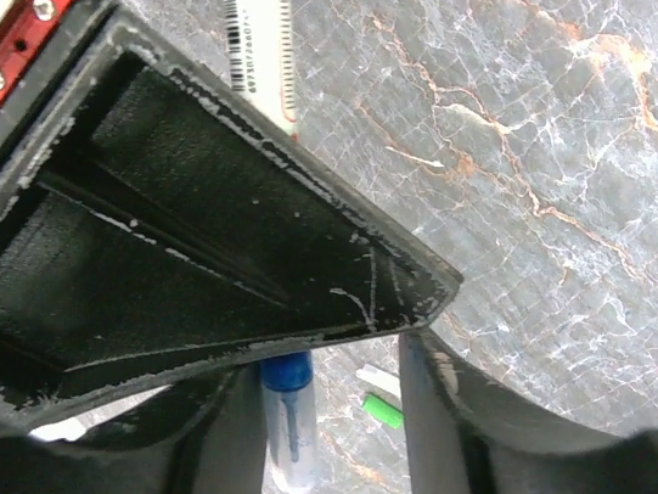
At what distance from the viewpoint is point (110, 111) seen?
0.278 ft

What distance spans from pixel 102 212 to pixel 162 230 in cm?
1.0

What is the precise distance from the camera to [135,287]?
0.323ft

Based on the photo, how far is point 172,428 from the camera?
7.3 cm

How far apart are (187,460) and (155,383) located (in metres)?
0.037

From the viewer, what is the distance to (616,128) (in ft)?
0.802

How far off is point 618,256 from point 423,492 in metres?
0.214

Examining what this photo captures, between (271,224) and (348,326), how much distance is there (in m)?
0.028

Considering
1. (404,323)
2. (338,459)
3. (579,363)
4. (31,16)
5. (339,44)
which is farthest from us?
(338,459)

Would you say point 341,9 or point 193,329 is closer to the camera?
point 193,329

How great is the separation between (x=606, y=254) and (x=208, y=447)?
0.257 metres

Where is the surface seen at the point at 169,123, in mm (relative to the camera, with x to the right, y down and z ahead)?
(-26, -20, 87)

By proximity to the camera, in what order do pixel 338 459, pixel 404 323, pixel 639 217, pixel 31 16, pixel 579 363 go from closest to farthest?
pixel 31 16, pixel 404 323, pixel 639 217, pixel 579 363, pixel 338 459

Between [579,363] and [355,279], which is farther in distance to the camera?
[579,363]

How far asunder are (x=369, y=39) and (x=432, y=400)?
0.742ft

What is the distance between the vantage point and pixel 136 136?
88 millimetres

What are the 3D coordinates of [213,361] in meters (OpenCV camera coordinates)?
(-0.022, 0.022, 0.102)

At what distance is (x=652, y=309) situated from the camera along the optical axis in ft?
0.901

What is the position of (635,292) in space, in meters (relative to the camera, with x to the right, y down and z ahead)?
(0.163, 0.024, 0.274)

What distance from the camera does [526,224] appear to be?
28.4cm

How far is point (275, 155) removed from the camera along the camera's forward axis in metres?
0.090

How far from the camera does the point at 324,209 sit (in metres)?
0.099

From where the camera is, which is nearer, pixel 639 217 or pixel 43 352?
pixel 43 352
